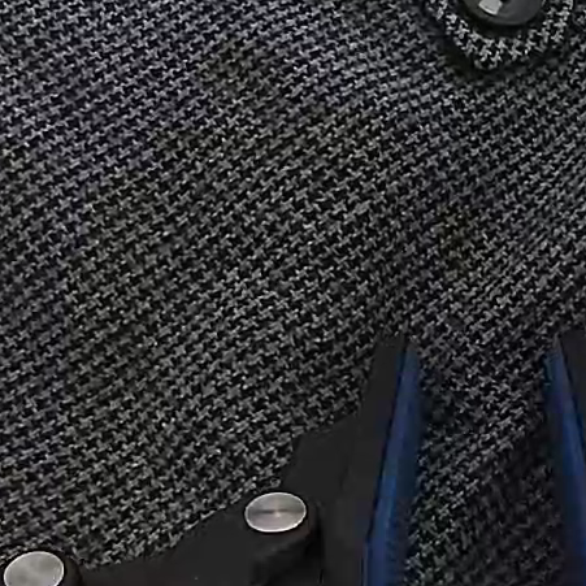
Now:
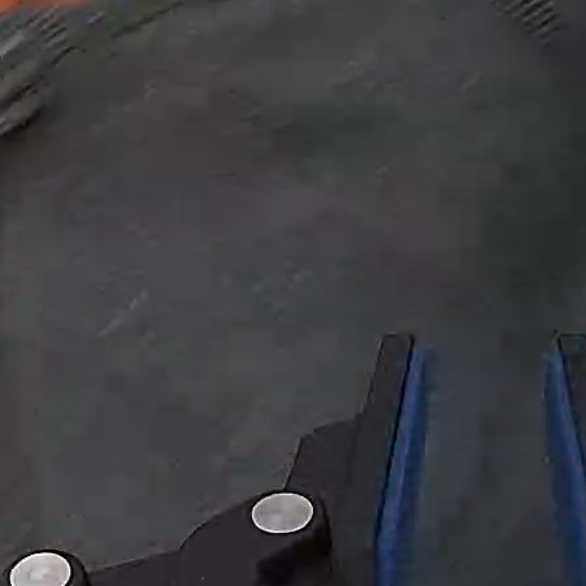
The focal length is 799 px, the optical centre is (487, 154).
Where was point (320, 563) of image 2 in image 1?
on the gripper
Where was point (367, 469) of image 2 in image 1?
on the gripper
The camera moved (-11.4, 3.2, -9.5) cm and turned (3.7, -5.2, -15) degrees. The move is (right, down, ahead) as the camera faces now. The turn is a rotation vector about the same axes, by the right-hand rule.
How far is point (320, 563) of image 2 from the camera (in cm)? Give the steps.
Same point in image 1: it moves with the camera, so can't triangulate
Depth ≈ 6.4 cm
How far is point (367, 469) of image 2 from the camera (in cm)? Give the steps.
Same point in image 1: it moves with the camera, so can't triangulate
Depth ≈ 7.5 cm
